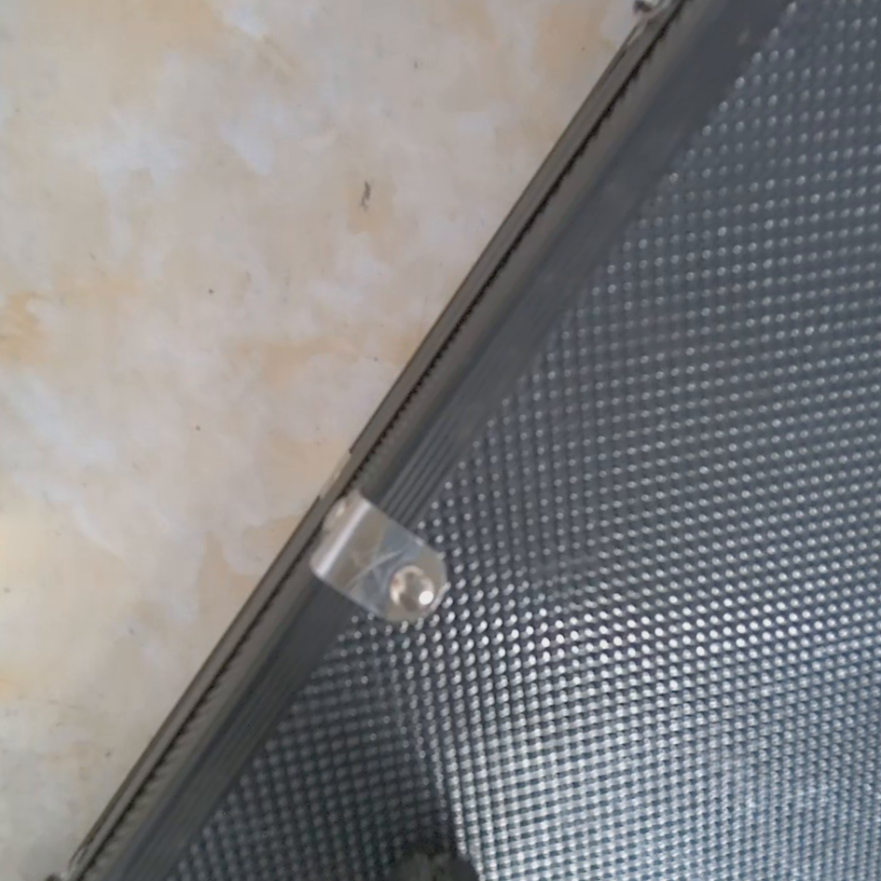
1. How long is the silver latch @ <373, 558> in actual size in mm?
20
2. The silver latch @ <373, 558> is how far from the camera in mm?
89
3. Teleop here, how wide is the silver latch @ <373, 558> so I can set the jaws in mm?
12
